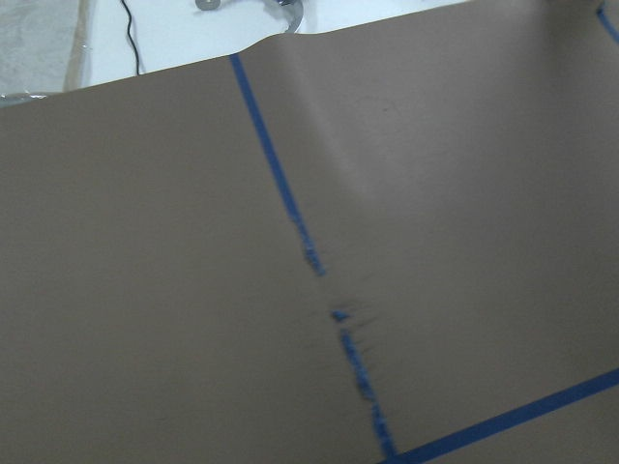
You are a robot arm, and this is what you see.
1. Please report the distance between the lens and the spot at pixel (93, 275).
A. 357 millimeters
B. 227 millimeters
A.
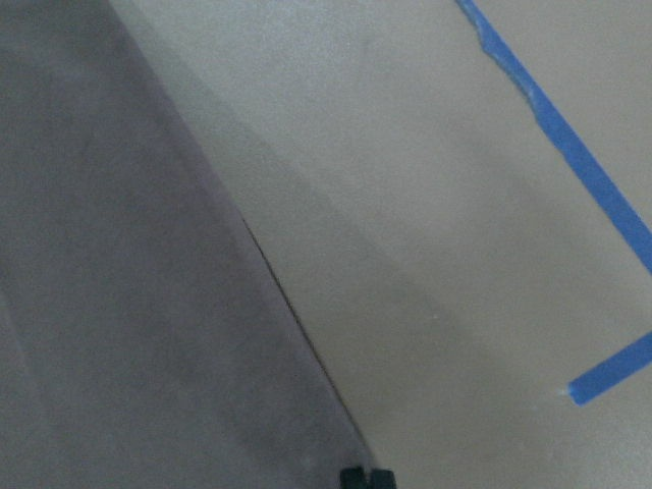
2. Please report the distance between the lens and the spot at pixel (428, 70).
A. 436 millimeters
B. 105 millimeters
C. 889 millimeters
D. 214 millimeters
D.
